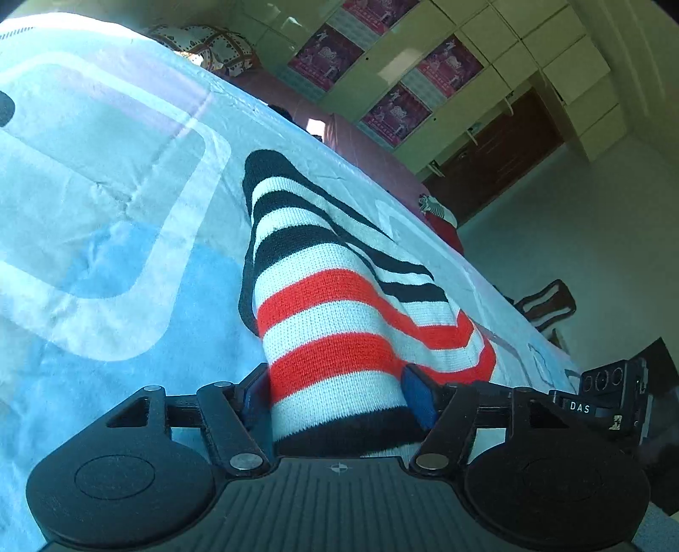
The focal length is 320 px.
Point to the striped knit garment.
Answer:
(335, 323)

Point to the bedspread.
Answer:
(105, 221)

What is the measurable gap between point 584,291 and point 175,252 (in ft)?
9.022

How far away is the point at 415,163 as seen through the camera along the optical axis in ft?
9.182

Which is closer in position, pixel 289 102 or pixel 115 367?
pixel 115 367

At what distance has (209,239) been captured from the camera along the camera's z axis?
0.642 ft

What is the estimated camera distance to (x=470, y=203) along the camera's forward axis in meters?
3.275

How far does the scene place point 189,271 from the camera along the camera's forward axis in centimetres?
17.0

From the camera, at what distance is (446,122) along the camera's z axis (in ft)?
8.021

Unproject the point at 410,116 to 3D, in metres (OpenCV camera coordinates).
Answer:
(0.546, -1.399, 2.174)

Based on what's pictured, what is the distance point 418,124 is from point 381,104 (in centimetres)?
34.5

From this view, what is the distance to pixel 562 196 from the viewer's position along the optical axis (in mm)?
2403

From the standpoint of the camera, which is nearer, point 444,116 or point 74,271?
point 74,271

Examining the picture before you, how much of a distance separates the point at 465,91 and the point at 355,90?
86.9 cm

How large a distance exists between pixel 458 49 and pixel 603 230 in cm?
187.4

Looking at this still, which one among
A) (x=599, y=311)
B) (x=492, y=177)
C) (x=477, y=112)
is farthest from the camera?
(x=492, y=177)

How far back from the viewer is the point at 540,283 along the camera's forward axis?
2.356m

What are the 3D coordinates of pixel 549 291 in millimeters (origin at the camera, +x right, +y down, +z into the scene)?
(1709, -22, 2205)

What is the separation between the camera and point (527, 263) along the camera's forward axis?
253.8 centimetres
